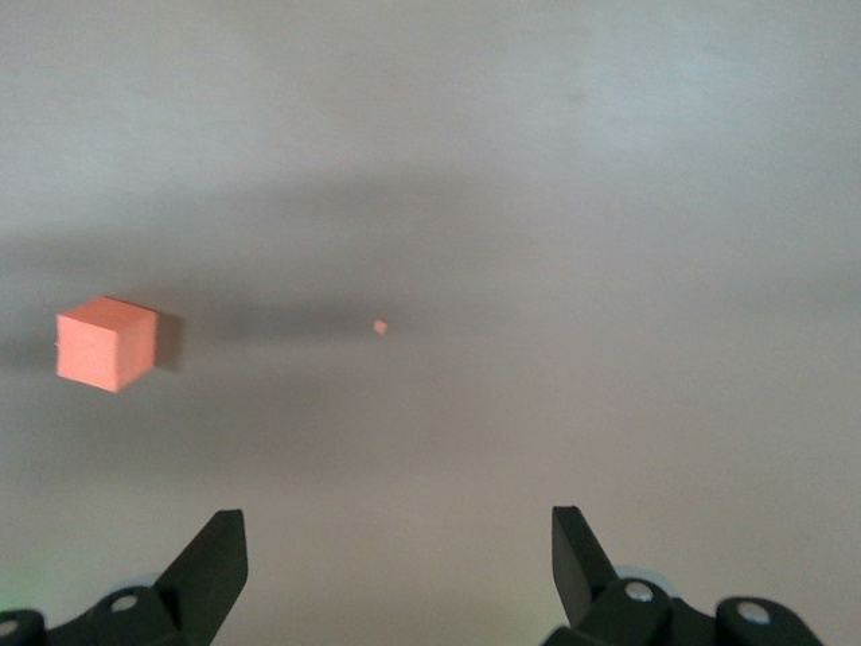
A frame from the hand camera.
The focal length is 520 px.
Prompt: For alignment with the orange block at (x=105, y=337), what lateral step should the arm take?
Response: I'd say 28.7 centimeters left.

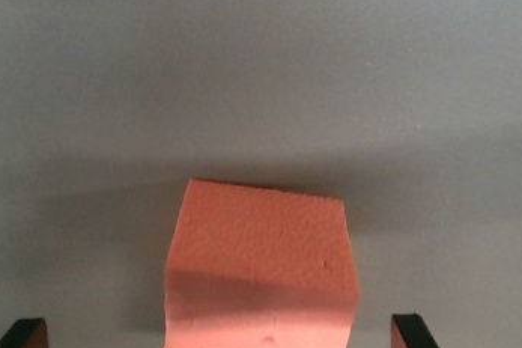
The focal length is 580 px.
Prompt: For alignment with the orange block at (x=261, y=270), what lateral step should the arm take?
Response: I'd say 1.1 centimeters right.

